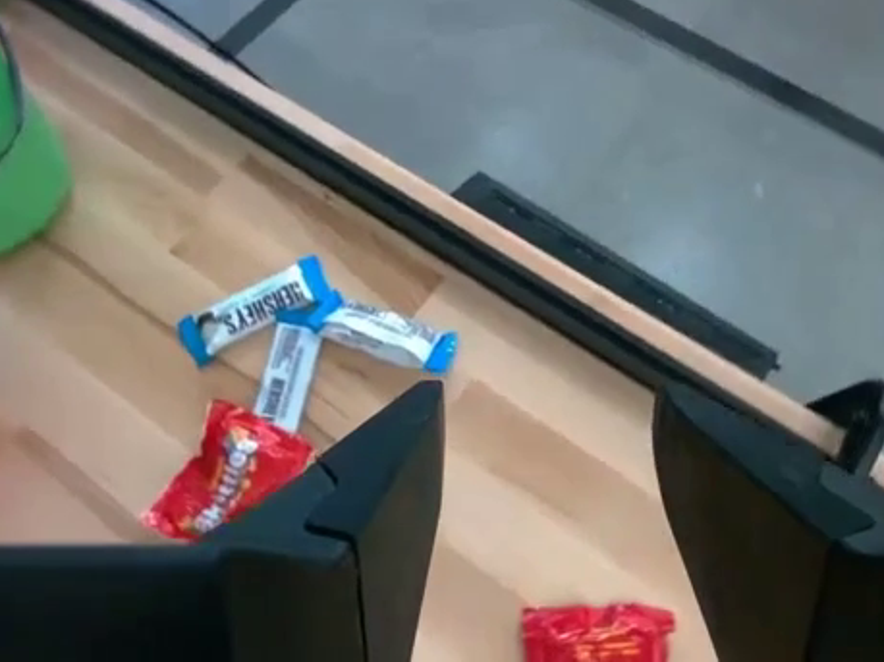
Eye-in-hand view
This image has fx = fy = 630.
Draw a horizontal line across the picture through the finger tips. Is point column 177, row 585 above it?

no

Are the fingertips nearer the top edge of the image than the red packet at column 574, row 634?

yes

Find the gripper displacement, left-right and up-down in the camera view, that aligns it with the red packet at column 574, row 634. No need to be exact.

right 25 millimetres, down 216 millimetres

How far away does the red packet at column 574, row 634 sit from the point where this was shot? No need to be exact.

326 millimetres

